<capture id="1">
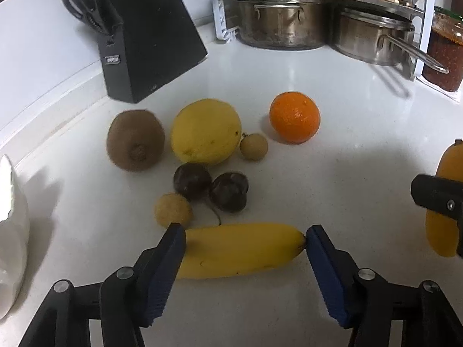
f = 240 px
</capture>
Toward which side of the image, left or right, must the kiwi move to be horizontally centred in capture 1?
right

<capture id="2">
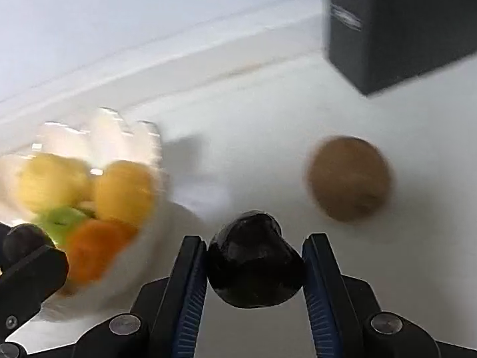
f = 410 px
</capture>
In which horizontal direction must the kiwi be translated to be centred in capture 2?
left

